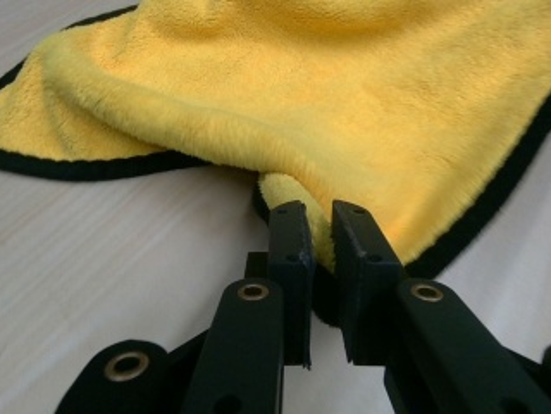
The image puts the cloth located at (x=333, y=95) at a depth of 21.6 cm.
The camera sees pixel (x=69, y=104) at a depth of 20.1 cm.
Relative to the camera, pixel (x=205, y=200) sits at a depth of 18.5 cm.
